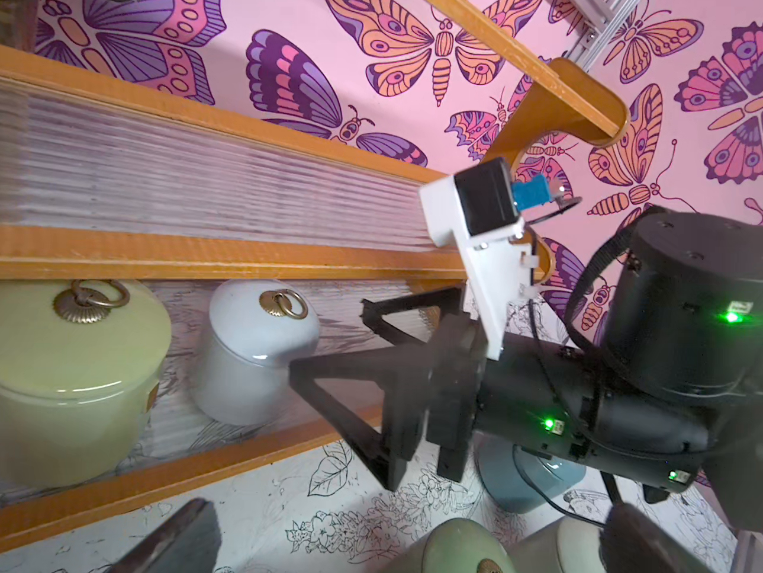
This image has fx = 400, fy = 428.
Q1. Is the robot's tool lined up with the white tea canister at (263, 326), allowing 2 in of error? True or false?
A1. False

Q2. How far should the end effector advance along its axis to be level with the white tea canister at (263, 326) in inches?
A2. The forward offset of the white tea canister at (263, 326) from the gripper's fingertips along the gripper's pointing direction is 6.1 in.

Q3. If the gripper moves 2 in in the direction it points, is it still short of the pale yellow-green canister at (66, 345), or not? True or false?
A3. True

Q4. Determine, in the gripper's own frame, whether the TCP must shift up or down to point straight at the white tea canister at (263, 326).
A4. For pointing at the white tea canister at (263, 326), the required vertical shift in the gripper frame is down.

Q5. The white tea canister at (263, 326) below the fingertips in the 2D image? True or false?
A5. False.

